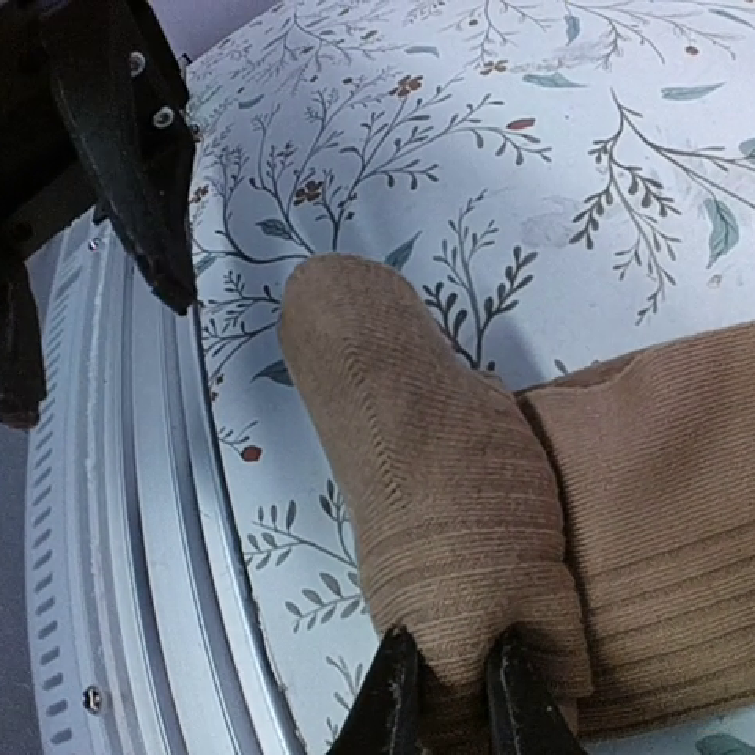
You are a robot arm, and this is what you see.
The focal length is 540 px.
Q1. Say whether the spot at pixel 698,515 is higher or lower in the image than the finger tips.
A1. higher

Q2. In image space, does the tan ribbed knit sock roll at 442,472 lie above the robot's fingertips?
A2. yes

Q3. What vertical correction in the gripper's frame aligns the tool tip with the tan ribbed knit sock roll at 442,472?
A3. up by 3.4 centimetres

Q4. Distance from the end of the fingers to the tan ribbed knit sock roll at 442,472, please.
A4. 3.6 centimetres

